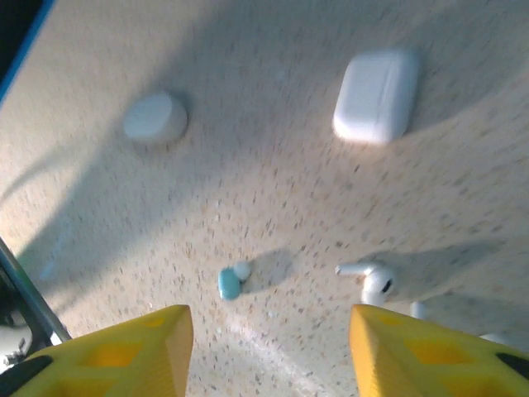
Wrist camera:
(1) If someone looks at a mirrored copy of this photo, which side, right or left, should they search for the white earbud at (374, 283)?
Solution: Left
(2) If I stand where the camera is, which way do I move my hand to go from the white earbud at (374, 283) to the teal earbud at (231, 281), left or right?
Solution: Left
